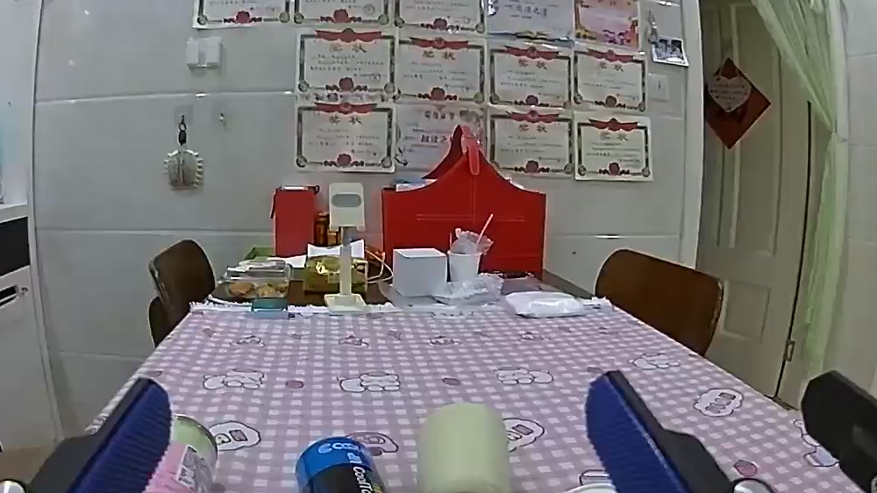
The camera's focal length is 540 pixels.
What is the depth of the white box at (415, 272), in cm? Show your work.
True size ≈ 11.4 cm
Endpoints: (393, 272), (446, 272)
Apparent size = 446 - 393 = 53 px
Depth = focal length * true size / apparent size = 540 * 11.4 / 53 = 116.2 cm
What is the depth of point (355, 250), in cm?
118.7
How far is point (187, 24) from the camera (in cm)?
141.5
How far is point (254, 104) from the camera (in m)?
1.461
